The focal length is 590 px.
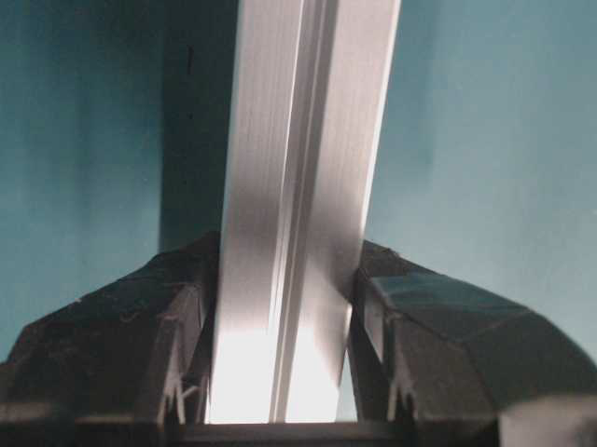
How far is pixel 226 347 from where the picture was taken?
129 millimetres

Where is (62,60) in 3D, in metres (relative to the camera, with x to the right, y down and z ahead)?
(-0.060, -0.042, 0.157)

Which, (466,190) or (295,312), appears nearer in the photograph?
(295,312)

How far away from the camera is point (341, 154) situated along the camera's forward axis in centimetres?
11.9

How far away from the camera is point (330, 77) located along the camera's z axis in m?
0.12

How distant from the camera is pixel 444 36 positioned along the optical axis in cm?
15.9

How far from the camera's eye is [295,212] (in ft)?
0.41

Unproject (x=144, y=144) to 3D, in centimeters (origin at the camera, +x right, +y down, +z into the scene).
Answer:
(-4.0, -2.1, 16.5)

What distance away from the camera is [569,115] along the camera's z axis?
6.56 inches

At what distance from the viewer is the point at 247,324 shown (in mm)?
128

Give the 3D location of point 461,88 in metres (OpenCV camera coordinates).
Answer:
(0.048, -0.036, 0.164)

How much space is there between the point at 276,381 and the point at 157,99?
0.267 feet

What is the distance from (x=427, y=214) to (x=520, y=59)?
0.05 m

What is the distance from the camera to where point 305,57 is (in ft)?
0.38

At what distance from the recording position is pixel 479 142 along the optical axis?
169mm

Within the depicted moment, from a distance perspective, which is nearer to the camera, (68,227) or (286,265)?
(286,265)

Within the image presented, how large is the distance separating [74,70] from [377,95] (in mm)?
87

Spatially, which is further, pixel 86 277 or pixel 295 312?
pixel 86 277

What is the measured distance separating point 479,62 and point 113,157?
0.343ft

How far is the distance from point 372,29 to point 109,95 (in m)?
0.08
